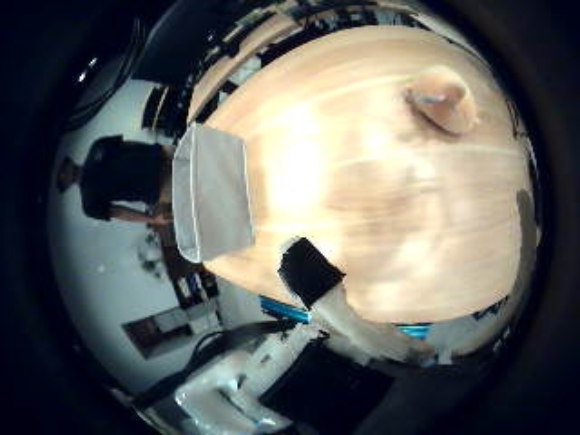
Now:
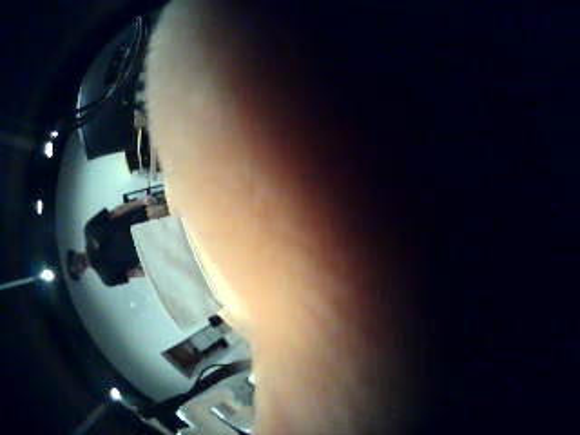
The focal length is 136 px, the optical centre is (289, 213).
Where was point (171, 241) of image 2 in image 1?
[230, 153]
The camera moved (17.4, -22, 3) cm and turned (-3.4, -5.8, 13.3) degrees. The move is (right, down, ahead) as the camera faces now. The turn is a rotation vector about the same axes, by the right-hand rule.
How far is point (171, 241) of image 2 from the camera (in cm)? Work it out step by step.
Same point in image 1: (230, 153)
Lens distortion: too large to triangulate
Depth by eye ≈ 30.1 cm
